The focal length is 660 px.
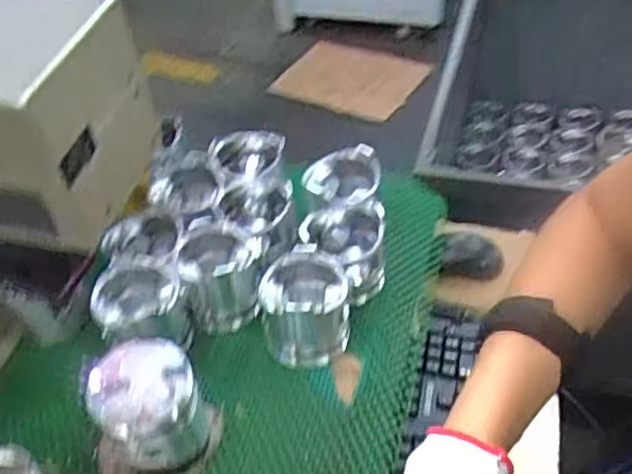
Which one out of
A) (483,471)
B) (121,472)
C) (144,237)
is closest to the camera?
(483,471)

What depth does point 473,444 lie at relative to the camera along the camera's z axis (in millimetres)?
334

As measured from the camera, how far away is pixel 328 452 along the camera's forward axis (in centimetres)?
62.3

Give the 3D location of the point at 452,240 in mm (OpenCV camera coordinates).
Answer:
(179, 7, 881)

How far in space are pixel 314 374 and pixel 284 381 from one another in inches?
1.28

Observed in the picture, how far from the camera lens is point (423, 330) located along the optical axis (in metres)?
0.78

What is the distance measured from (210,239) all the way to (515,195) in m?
0.57

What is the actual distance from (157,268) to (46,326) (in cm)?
14.3

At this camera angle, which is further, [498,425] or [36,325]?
[36,325]

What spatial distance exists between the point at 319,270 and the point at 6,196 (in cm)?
41.2

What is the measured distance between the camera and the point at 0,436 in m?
0.70

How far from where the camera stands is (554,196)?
114.4cm

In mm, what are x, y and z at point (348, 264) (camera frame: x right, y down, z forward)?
(35, 31, 727)

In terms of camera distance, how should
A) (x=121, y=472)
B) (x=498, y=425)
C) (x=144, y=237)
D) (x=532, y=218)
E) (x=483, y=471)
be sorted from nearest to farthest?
(x=483, y=471), (x=498, y=425), (x=121, y=472), (x=144, y=237), (x=532, y=218)

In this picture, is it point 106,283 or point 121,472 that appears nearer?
point 121,472

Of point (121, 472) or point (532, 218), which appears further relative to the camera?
point (532, 218)

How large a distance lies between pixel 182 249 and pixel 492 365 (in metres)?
0.45

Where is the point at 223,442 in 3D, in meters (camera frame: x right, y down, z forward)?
(-0.091, 0.204, 0.638)

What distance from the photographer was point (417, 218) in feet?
2.86

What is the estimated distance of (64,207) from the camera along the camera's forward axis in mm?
339

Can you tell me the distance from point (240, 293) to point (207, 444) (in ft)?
0.56

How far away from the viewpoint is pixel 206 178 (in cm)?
85.6

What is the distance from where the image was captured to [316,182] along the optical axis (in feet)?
2.65
